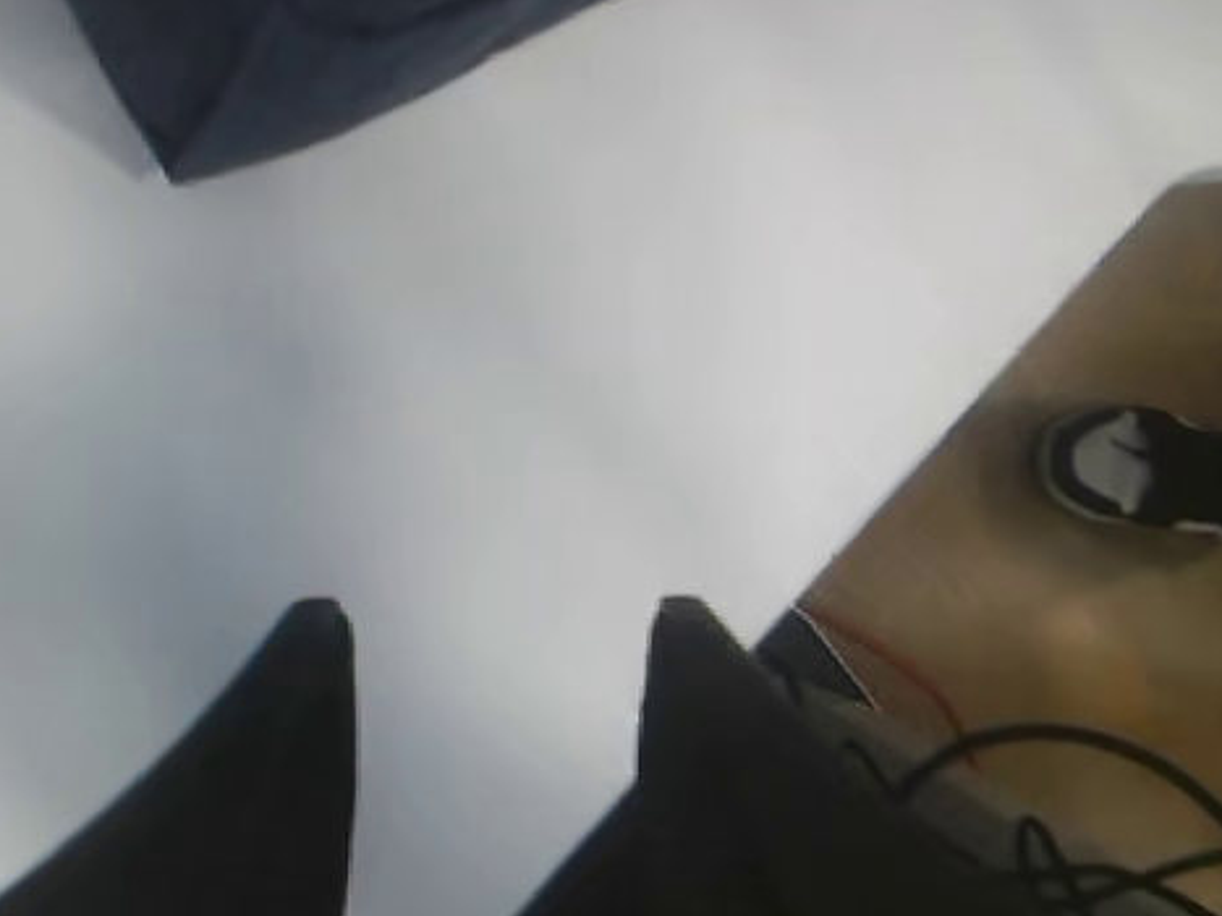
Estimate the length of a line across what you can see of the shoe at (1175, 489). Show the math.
True size ≈ 10.2 cm
Edges: (1168, 530), (1187, 422)
Size in the image = √((1187 - 1168)² + (530 - 422)²) = 110 px
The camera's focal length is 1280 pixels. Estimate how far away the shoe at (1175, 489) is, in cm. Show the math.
Depth = focal length · true size / size in the image = 1280 · 10.2 / 110 = 118.7 cm
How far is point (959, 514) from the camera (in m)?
1.205
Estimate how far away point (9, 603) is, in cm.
25.1
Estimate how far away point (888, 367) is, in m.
0.317
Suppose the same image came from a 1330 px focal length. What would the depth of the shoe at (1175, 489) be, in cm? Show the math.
Depth = focal length · true size / size in the image = 1330 · 10.2 / 110 = 123.3 cm
